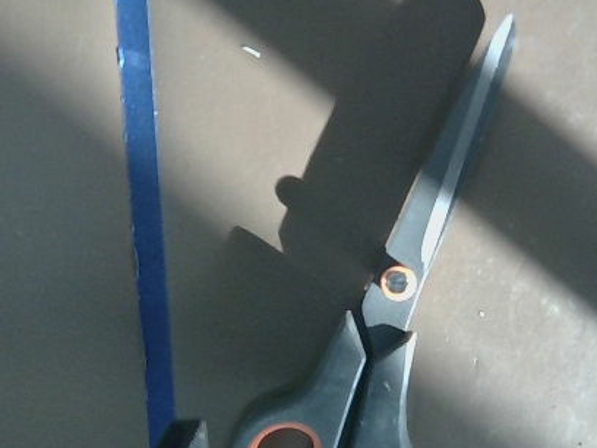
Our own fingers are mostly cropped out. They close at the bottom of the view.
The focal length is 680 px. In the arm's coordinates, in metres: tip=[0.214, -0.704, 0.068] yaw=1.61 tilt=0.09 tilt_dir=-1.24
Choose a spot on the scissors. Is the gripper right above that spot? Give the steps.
Scissors: pixel (346, 416)
Where the gripper would land: (418, 357)
Error right in the image ≈ -0.022 m
Error up in the image ≈ -0.018 m
Image right, in the arm's axes = (cos(yaw), sin(yaw)) = (cos(1.61), sin(1.61)) = (-0.039, 0.999)
Image up, in the arm's axes = (-sin(yaw), cos(yaw)) = (-0.999, -0.039)
Move = error right × image right + error up × image up = -0.022 × (-0.039, 0.999) + (-0.018) × (-0.999, -0.039) = (0.019, -0.021) m
Goal = tip + move = (0.214, -0.704) + (0.019, -0.021) = (0.233, -0.725) m
Length of the move = √(0.019² + (-0.021)²) = 0.028 m
Lined up (within 0.02 m)? 0.028 ≥ 0.02, so no
